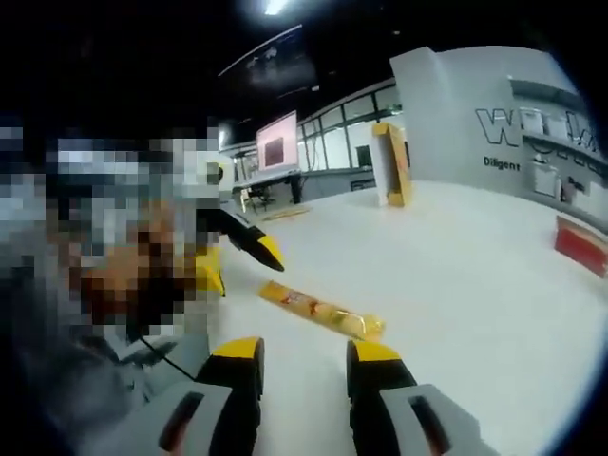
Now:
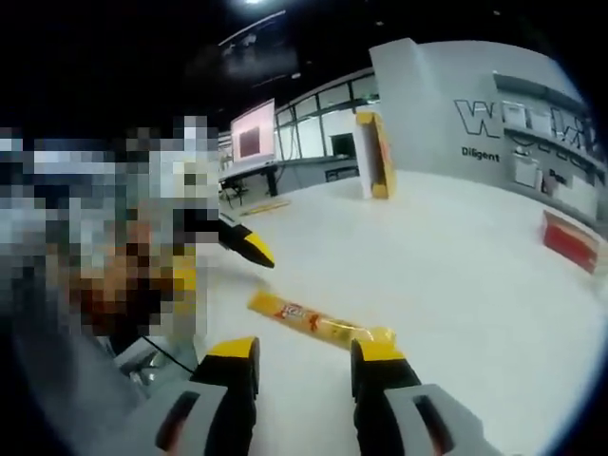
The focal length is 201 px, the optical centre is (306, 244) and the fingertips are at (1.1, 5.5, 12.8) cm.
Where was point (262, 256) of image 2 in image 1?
[273, 258]
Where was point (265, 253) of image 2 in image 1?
[275, 255]
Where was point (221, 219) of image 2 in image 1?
[236, 219]
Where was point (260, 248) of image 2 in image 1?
[271, 250]
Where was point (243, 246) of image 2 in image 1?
[255, 248]
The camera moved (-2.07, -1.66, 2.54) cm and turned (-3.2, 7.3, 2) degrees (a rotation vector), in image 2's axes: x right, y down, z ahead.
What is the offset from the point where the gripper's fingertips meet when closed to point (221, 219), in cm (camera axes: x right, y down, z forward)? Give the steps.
Same point in image 1: (236, 219)
Lens distortion: too large to triangulate
Depth ≈ 23.5 cm
Right of the camera ≈ -10.7 cm
Down from the camera ≈ -3.1 cm
From the fingertips = (right, down, depth) − fingertips = (-10.7, -3.1, 23.5) − (1.1, 5.5, 12.8) = (-11.8, -8.6, 10.7) cm
Would closing now pinch that exact spot? no
